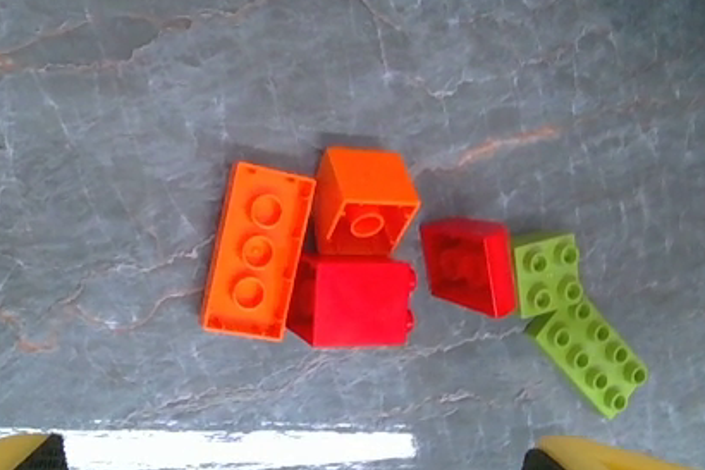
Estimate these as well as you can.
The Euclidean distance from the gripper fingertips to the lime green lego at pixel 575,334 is 25 centimeters.
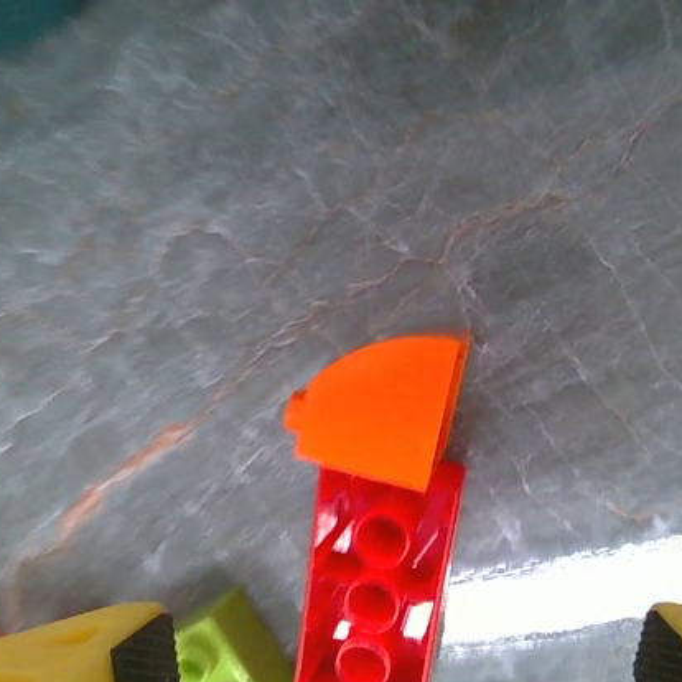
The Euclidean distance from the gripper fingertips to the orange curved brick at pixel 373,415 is 5 centimeters.
